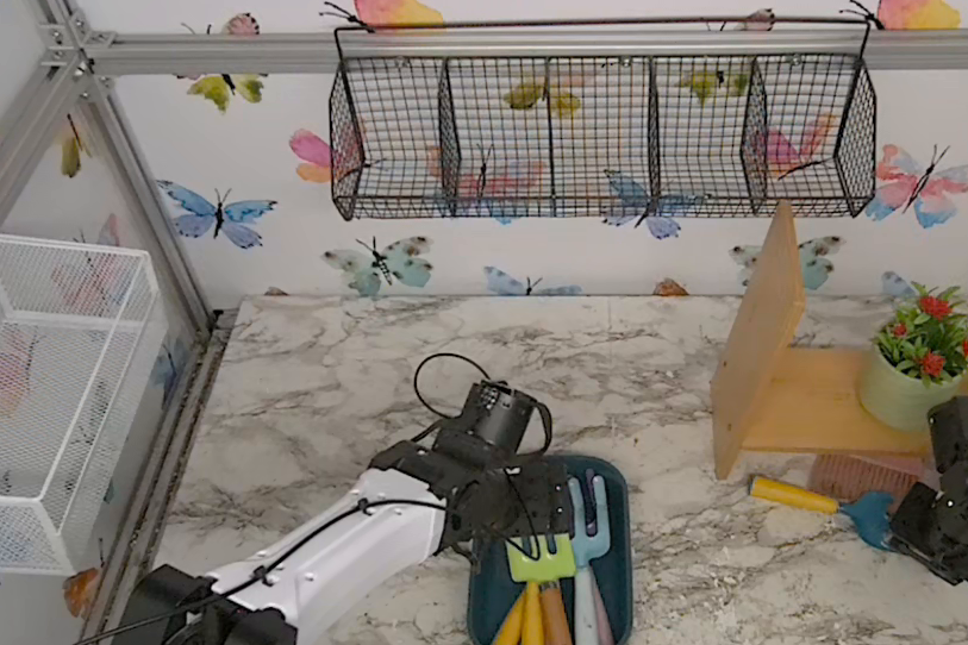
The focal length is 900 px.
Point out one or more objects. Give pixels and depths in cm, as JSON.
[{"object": "teal claw rake yellow handle", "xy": [532, 602], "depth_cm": 92.0}, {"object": "teal plastic storage box", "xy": [492, 588], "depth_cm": 95.8}]
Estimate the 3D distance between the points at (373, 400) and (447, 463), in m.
0.498
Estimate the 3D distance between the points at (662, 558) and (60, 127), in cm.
80.1
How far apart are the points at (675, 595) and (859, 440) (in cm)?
27.1
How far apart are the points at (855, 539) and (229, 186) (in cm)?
86.3
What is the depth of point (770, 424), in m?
1.016
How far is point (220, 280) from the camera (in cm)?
122.5
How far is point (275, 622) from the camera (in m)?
0.483
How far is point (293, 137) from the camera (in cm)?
106.1
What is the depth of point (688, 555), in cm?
99.8
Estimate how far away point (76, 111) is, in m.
0.978
